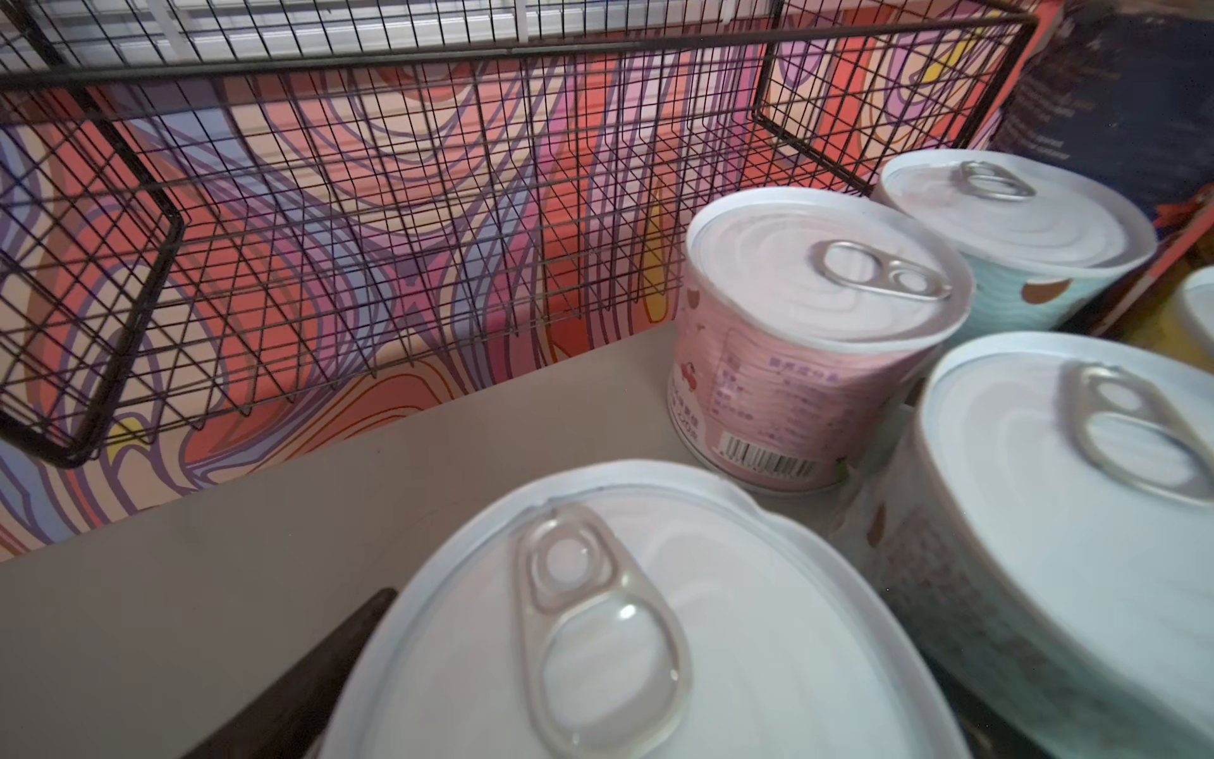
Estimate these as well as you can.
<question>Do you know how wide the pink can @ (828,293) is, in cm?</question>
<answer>Something like 6.5 cm.</answer>
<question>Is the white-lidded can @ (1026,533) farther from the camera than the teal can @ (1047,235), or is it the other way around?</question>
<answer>I think the teal can.</answer>
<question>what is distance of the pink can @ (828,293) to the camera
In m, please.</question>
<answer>It's roughly 0.110 m from the lens.</answer>
